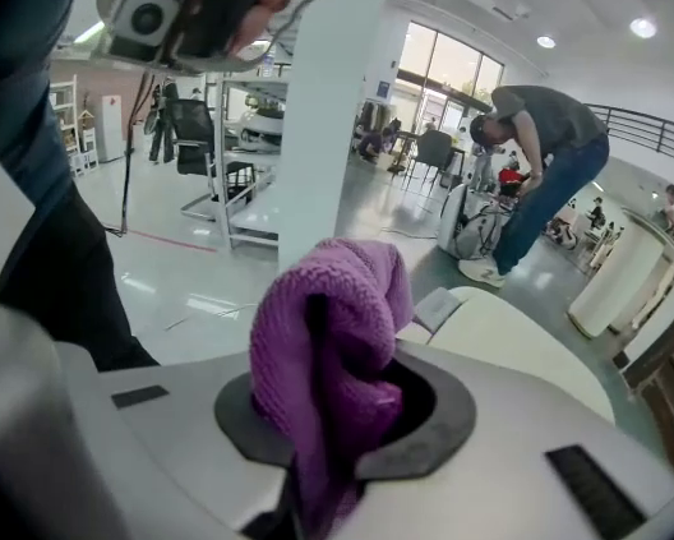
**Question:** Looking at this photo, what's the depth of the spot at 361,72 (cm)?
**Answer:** 46.3

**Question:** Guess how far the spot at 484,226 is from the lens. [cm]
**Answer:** 89.0

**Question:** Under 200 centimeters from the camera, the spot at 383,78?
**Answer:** Nope.

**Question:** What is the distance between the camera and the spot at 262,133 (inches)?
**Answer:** 35.8

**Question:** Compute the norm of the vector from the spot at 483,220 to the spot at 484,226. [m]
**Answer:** 0.039

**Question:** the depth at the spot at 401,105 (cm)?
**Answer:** 394.5

